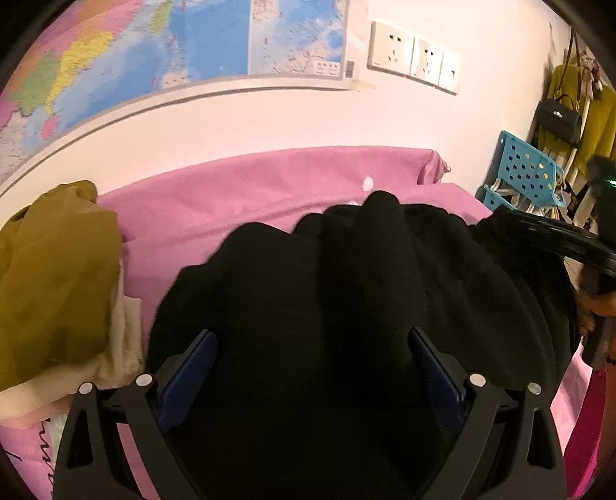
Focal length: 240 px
Report the depth value at the surface at [408, 124]. (in inches) A rough figure will do. Don't use digits. fourteen inches
How long would a straight line from the surface at [185, 107] to the surface at [253, 202] be in inches? A rough figure will do. Don't use digits. six inches
From where this photo was taken, how far away is the surface at [253, 202] in inches? A rough figure will do. Don't use digits. twelve inches
Does the surface at [467, 188] appear closer to the camera than the surface at [333, 62] in this picture? no
